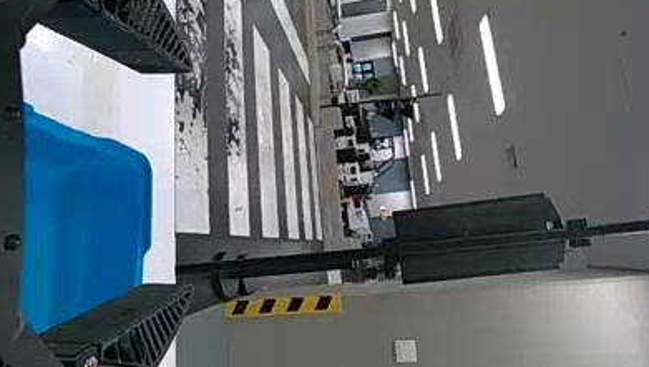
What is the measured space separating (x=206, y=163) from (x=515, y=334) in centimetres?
218.1

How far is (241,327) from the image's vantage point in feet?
7.799

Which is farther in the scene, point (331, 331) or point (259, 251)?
point (259, 251)

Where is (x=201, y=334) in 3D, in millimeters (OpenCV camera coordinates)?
(-715, 878, 2102)

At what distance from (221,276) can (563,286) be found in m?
2.100

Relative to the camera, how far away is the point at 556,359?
80.67 inches

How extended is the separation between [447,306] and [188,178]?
1741mm

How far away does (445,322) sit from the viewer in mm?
2174

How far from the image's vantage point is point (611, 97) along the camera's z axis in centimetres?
240.3

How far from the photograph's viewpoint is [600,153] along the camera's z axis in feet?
8.488

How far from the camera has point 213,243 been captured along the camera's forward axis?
2.390 meters

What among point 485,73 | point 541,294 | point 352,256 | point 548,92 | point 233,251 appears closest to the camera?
point 352,256

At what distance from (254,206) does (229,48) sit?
137.0 centimetres

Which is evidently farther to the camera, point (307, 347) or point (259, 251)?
point (259, 251)

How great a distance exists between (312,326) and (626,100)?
248.5 cm

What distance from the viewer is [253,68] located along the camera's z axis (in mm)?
3552

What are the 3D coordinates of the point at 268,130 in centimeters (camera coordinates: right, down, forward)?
(-60.2, -56.7, 382.8)

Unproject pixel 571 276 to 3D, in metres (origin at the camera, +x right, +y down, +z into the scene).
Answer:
(1.551, 0.584, 2.252)

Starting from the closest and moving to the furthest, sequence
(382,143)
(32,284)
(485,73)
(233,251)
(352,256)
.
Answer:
(32,284) → (352,256) → (233,251) → (485,73) → (382,143)

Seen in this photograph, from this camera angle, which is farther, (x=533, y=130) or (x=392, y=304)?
(x=533, y=130)

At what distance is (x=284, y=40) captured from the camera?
4.990 meters

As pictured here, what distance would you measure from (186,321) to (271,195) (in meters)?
1.859

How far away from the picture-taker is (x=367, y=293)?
7.628ft
